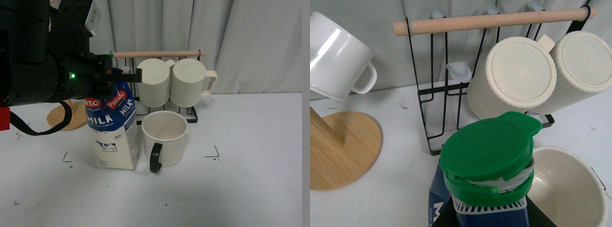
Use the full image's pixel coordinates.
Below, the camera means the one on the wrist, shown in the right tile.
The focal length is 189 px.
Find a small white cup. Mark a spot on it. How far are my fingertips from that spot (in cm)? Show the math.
Where the fingertips would meet: pixel (477, 156), depth: about 10.2 cm
Small white cup: pixel (338, 61), depth: about 18.8 cm
Ahead = object depth - fingertip depth = 18.8 - 10.2 = 8.6 cm
Right of the fingertips: about -13.3 cm
Down from the fingertips: about -7.6 cm
Straight-line distance = sqrt(ahead^2 + right^2 + down^2) = sqrt(8.6^2 + (-13.3)^2 + (-7.6)^2) = 17.6 cm
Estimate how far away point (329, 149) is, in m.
0.263
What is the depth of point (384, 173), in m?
0.270
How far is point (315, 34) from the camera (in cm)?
17.8
